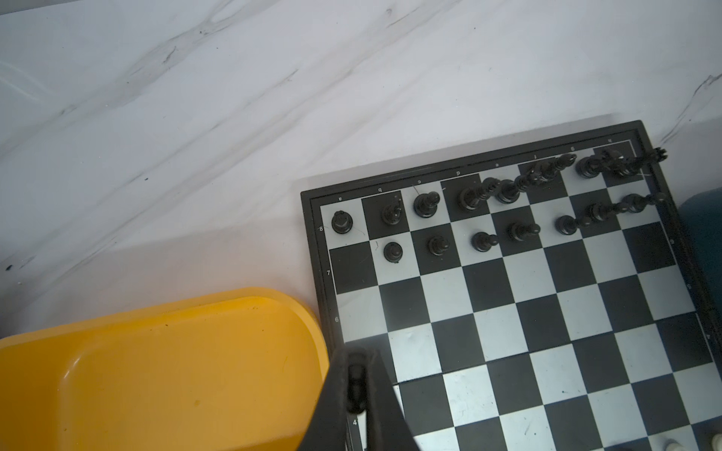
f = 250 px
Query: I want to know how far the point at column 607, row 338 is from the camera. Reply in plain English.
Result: Looks like 20.3 centimetres.
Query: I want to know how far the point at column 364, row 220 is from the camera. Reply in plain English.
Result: Looks like 21.8 centimetres.
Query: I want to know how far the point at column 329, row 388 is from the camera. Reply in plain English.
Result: Looks like 7.2 centimetres.
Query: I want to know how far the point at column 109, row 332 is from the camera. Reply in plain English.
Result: Looks like 21.4 centimetres.
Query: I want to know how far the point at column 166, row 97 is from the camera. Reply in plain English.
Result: Looks like 26.0 centimetres.
